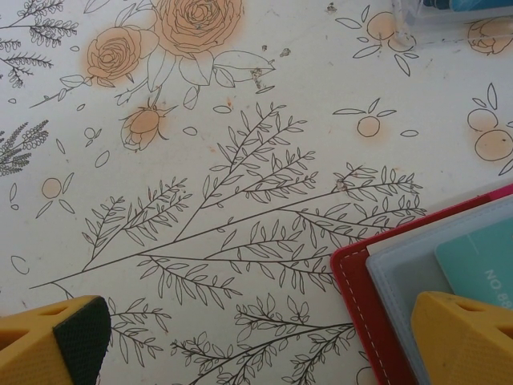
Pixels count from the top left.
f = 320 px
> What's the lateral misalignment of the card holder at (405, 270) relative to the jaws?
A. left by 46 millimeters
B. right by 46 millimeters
B
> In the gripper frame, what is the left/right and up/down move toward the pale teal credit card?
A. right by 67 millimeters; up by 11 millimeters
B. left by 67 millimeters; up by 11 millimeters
A
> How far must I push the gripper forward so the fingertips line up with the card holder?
11 millimeters
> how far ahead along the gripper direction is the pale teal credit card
9 millimeters
